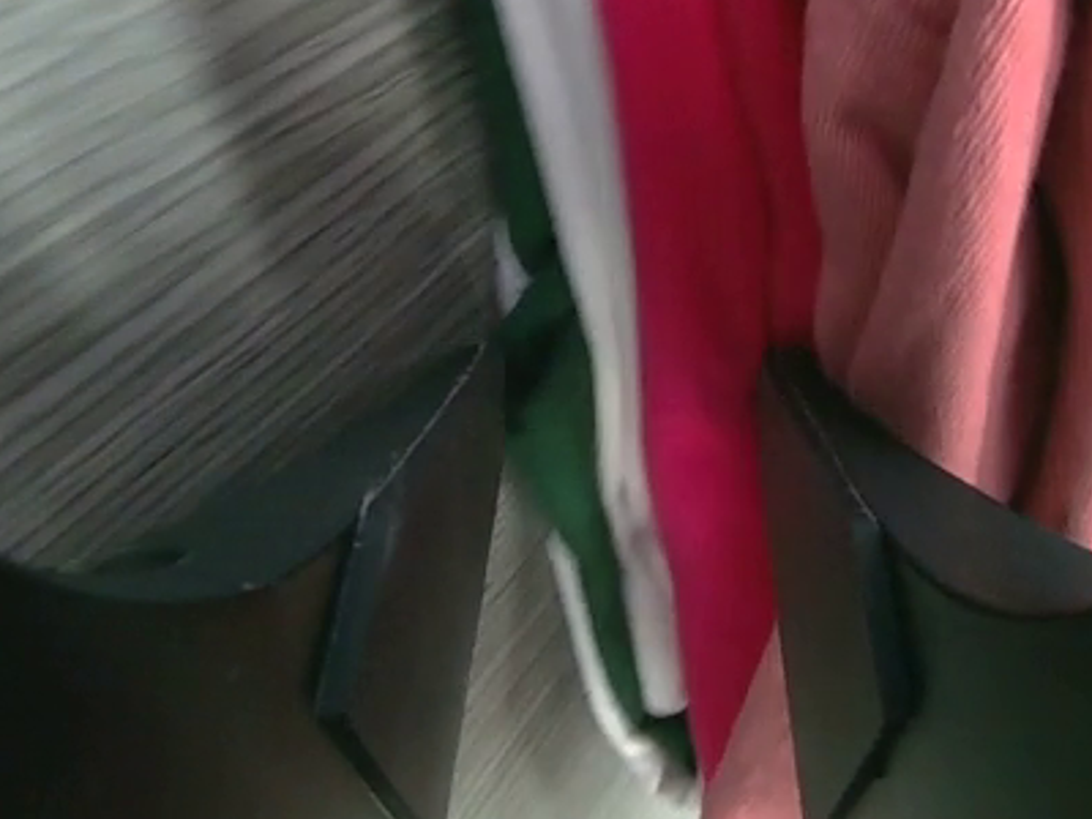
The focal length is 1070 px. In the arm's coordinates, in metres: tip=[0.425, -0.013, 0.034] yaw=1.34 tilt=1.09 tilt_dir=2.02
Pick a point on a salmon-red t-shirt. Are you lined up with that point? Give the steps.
Salmon-red t-shirt: pixel (992, 91)
Where the gripper would land if lowered vertically: (620, 381)
Offset right in the image ≈ -0.013 m (as if seen from straight overhead; perspective puts the point's pixel right of the landing spot)
Offset up in the image ≈ 0.046 m
Image right, in the arm's axes = (cos(yaw), sin(yaw)) = (cos(1.34), sin(1.34)) = (0.229, 0.973)
Image up, in the arm's axes = (-sin(yaw), cos(yaw)) = (-0.973, 0.229)
Move = offset right * image right + offset up * image up = -0.013 * (0.229, 0.973) + 0.046 * (-0.973, 0.229) = (-0.048, -0.002) m
New position = tip + move = (0.425, -0.013) + (-0.048, -0.002) = (0.377, -0.015) m
Length of the move = sqrt((-0.048)^2 + (-0.002)^2) = 0.048 m
Lined up (within 0.02 m)? 0.048 >= 0.02, so no
